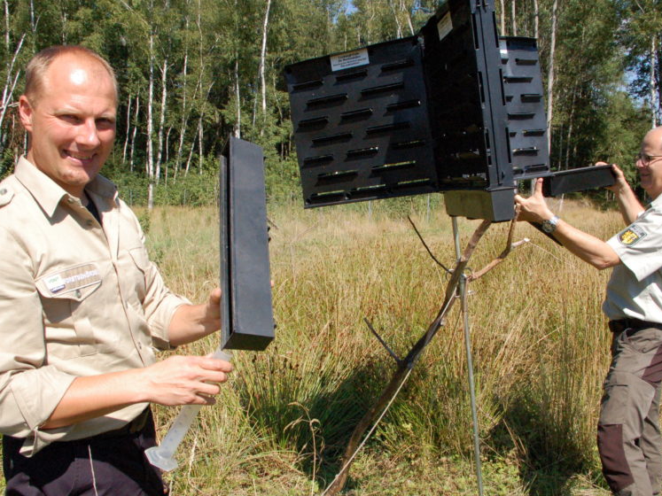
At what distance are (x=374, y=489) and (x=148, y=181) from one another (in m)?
22.0

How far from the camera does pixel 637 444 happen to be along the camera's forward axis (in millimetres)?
2617

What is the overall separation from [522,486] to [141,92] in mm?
27035

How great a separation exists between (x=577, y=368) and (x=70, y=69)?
3.10 m

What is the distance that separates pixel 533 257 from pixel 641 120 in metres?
29.2

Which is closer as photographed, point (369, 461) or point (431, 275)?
point (369, 461)

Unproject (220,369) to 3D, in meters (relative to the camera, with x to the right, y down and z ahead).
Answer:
(-0.26, 0.29, 1.20)

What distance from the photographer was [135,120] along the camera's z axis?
1084 inches

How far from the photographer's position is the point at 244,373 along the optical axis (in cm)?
304

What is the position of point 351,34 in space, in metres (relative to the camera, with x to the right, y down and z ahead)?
(1.22, -12.72, 30.49)

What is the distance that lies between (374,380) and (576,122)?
30131 mm

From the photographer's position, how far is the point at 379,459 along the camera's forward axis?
9.79 feet

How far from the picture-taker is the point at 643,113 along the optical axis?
2944 centimetres

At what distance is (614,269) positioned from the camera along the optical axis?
8.76 ft

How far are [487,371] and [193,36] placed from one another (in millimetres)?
24111

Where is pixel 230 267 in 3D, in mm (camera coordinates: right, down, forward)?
(-230, 46, 1174)

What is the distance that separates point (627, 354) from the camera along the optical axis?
2.49m

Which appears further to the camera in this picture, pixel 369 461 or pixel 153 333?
pixel 369 461

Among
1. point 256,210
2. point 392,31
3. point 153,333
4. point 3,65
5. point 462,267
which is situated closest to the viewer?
point 256,210

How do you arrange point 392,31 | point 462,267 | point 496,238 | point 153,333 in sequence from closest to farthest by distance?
point 153,333 → point 462,267 → point 496,238 → point 392,31

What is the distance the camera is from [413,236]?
285 inches

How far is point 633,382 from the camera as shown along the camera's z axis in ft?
7.91

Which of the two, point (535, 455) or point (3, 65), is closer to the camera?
point (535, 455)
